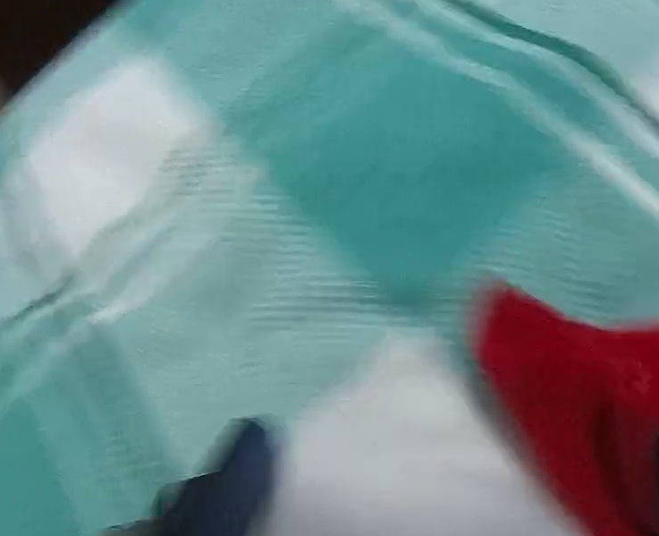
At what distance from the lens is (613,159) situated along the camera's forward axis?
5.28 inches

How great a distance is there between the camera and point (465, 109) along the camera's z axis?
0.157 meters

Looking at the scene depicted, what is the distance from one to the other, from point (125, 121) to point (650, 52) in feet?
0.635

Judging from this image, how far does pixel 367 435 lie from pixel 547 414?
0.137 feet

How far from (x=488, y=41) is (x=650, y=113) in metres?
0.058

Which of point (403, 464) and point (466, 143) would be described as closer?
point (403, 464)

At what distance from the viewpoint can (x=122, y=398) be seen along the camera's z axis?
152 mm

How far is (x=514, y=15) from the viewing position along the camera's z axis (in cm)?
16.6

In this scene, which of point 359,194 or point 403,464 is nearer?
point 403,464

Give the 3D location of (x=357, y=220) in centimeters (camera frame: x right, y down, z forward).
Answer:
(0.8, -1.3, 15.3)

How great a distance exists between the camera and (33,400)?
166mm

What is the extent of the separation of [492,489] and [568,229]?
2.67 inches

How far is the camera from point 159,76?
0.213m

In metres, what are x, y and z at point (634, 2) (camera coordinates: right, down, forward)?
(0.100, -0.094, 0.153)

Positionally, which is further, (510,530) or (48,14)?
(48,14)

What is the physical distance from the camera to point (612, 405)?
0.104 meters

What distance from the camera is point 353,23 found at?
0.189 meters

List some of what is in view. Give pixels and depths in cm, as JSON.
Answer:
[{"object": "teal-and-white checked bedspread", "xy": [374, 186], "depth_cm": 15.6}]
